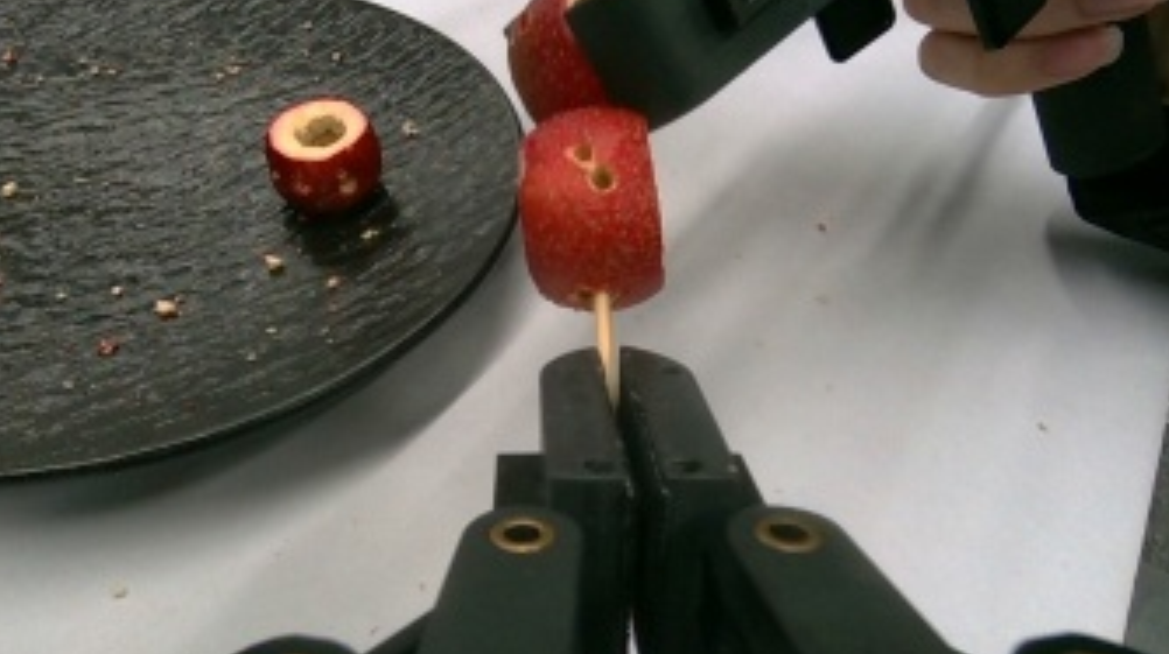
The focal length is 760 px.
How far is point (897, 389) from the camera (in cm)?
18.9
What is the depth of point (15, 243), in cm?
18.8
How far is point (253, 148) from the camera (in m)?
0.22
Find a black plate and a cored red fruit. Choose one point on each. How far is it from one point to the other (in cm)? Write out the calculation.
Black plate: pixel (96, 92), depth ≈ 23.4 cm
Cored red fruit: pixel (586, 190), depth ≈ 9.2 cm
Difference across the image ≈ 15.6 cm
Depth difference = 23.4 - 9.2 = 14.2 cm
Total distance = sqrt(difference across the image^2 + depth difference^2) = sqrt(15.6^2 + 14.2^2) = 21.1 cm
